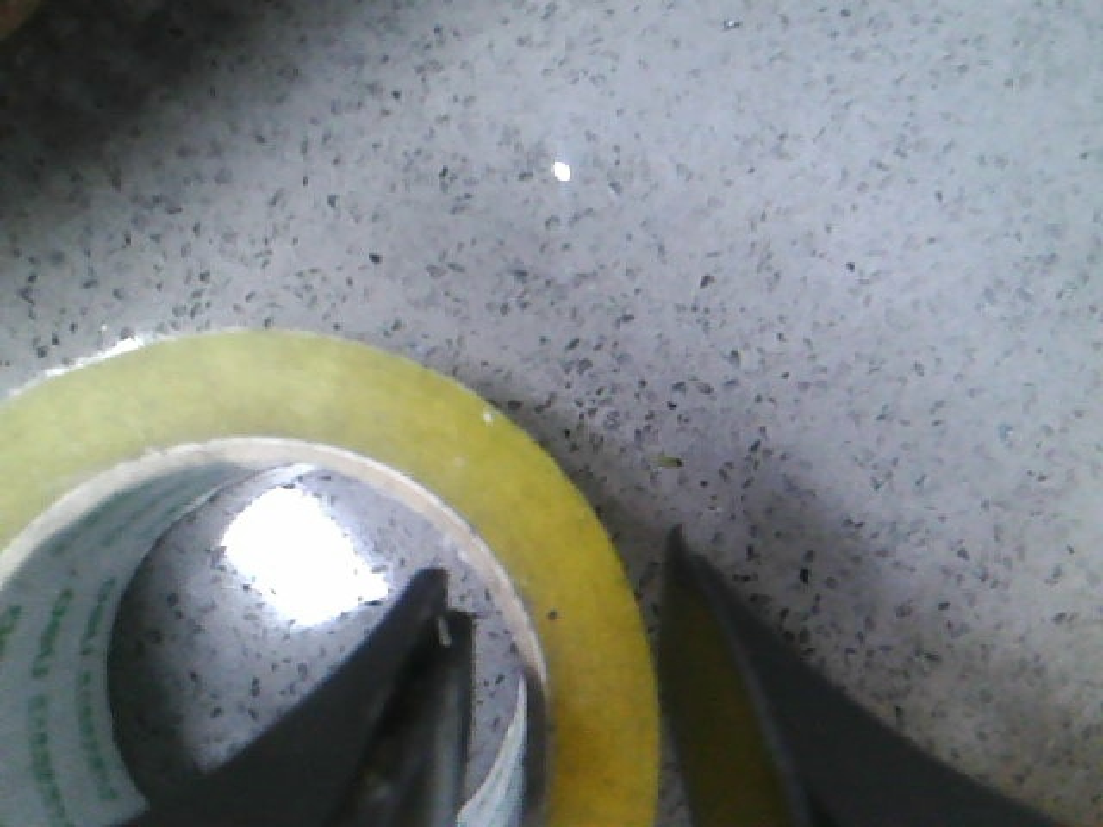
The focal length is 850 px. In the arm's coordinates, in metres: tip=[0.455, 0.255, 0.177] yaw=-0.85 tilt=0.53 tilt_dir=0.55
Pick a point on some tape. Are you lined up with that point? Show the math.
Tape: at (112, 447)
Going straight down, the gripper lands at: (567, 626)
Error right in the image ~ -0.061 m
Error up in the image ~ 0.026 m
Image right, in the arm's axes = (cos(yaw), sin(yaw)) = (cos(-0.85), sin(-0.85)) = (0.660, -0.751)
Image up, in the arm's axes = (-sin(yaw), cos(yaw)) = (0.751, 0.660)
Move = error right * image right + error up * image up = -0.061 * (0.660, -0.751) + 0.026 * (0.751, 0.660) = (-0.021, 0.063) m
Target = tip + move = (0.455, 0.255) + (-0.021, 0.063) = (0.434, 0.318) m
Length of the move = sqrt((-0.021)**2 + 0.063**2) = 0.066 m
Lined up (within 0.02 m)? 0.066 >= 0.02, so no
